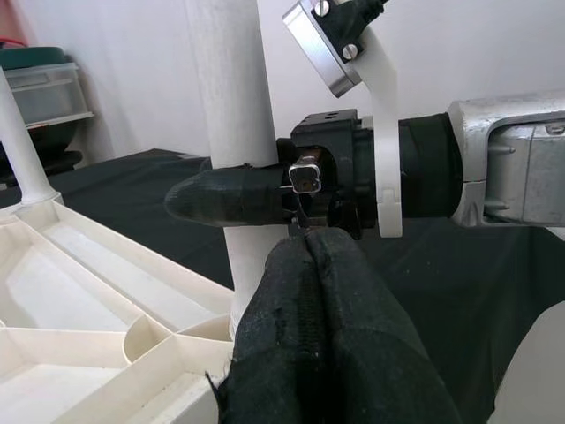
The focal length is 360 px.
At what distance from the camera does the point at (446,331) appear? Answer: 27.2 centimeters.
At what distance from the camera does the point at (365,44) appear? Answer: 13.3 centimeters.
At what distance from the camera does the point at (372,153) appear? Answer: 15.1 centimeters.
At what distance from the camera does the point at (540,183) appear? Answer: 13.6 centimeters.
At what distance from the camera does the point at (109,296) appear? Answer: 29.4 centimeters.
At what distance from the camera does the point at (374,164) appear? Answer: 15.1 centimeters.
